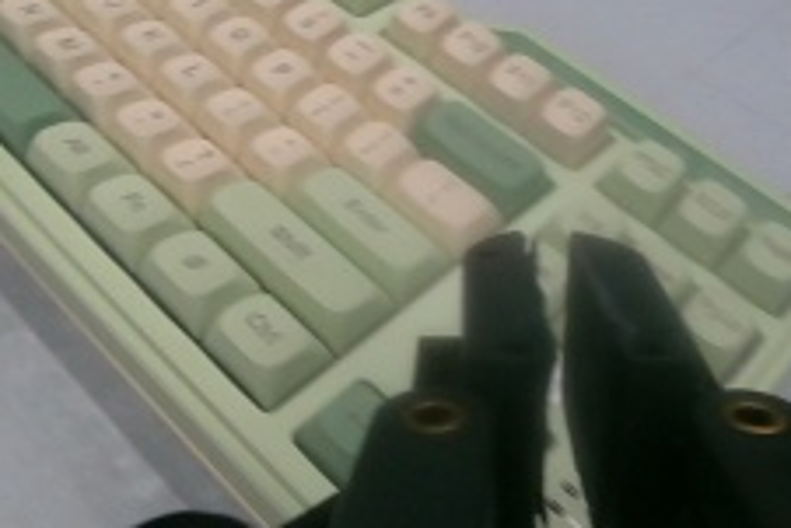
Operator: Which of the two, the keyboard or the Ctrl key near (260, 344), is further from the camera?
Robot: The keyboard
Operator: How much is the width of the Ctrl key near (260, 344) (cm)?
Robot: 2.2 cm
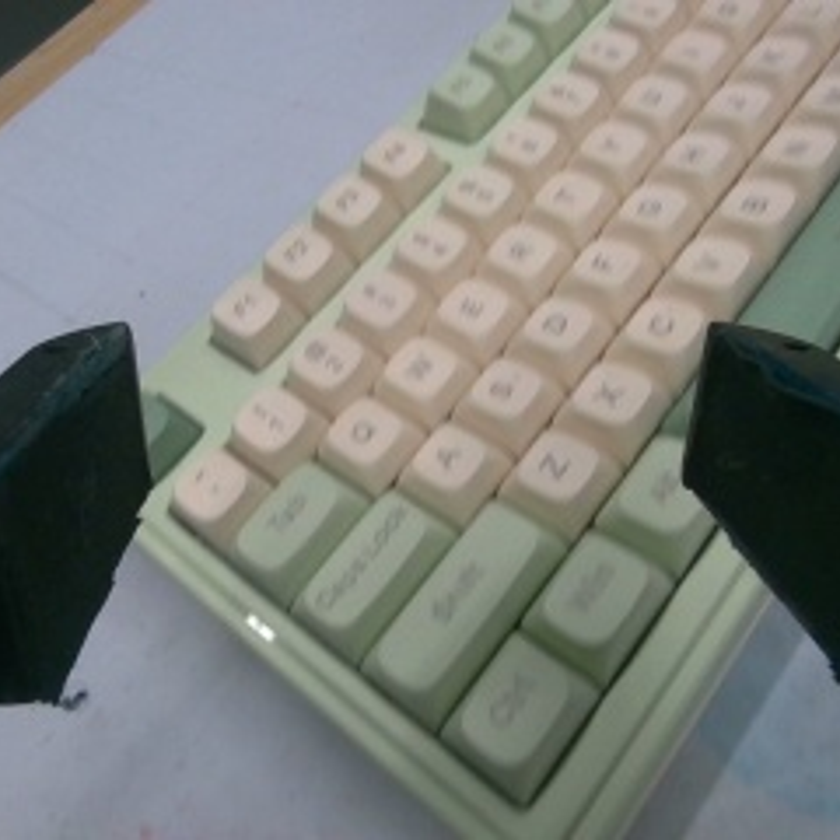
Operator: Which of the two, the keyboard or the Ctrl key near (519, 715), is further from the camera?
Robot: The keyboard
